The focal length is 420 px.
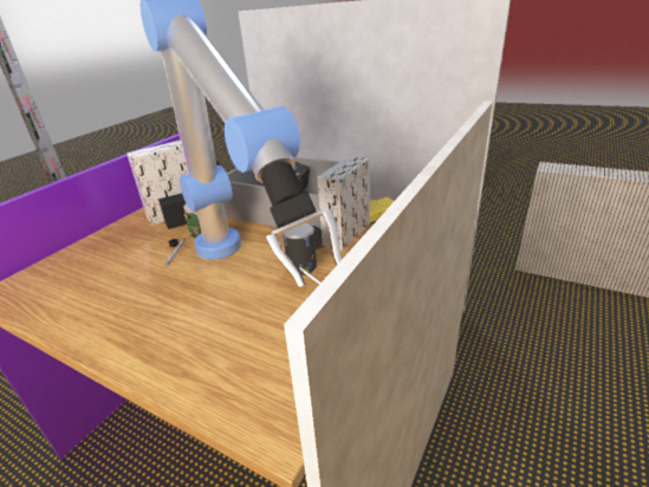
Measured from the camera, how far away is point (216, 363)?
76.8cm

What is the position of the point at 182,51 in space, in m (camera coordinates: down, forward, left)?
(-0.362, 0.782, 0.268)

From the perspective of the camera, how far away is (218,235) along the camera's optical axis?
1085mm

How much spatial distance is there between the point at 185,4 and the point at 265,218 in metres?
0.586

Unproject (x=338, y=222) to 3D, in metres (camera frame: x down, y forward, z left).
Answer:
(-0.052, 1.053, -0.035)

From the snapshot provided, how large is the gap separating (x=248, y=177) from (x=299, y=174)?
0.196 m

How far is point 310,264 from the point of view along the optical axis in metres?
0.992

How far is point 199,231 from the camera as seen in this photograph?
117.9cm

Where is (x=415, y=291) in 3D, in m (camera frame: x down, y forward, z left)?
(0.086, 0.749, -0.162)

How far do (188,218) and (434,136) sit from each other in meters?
0.919

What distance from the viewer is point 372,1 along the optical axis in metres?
1.418

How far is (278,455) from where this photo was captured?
1.980ft

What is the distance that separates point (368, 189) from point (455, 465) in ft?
2.852

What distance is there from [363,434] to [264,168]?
454 mm

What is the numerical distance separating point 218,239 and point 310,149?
2.794 feet

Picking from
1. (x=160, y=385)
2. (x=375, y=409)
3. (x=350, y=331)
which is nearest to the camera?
(x=350, y=331)

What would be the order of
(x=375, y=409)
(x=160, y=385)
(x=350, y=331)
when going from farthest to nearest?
(x=160, y=385) > (x=375, y=409) > (x=350, y=331)

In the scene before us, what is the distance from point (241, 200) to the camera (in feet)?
4.092

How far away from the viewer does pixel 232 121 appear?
695mm

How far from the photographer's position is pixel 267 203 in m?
1.204

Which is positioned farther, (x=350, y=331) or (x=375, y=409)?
(x=375, y=409)

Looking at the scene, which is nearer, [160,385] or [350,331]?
[350,331]
